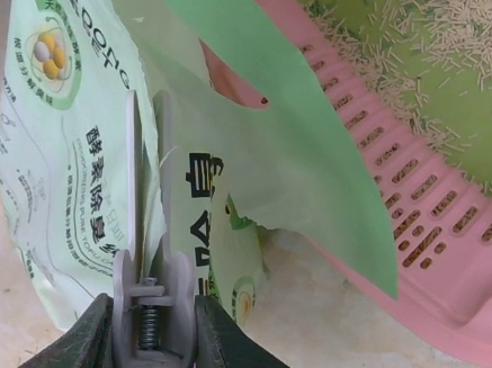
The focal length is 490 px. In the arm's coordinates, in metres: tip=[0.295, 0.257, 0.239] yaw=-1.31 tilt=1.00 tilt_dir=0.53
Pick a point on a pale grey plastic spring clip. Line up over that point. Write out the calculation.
Pale grey plastic spring clip: pixel (148, 302)
Going straight down, the gripper lands at: (162, 303)
Offset right in the picture ≈ 0.002 m
Offset up in the picture ≈ 0.000 m
Picture right, in the arm's axes = (cos(yaw), sin(yaw)) = (cos(-1.31), sin(-1.31)) = (0.258, -0.966)
Picture up, in the arm's axes = (-sin(yaw), cos(yaw)) = (0.966, 0.258)
Move = offset right × picture right + offset up × picture up = 0.002 × (0.258, -0.966) + 0.000 × (0.966, 0.258) = (0.001, -0.002) m
Target = tip + move = (0.295, 0.257) + (0.001, -0.002) = (0.296, 0.255) m
Distance to move = √(0.001² + (-0.002)²) = 0.002 m
Already lined up (within 0.02 m)? 0.002 < 0.02, so yes
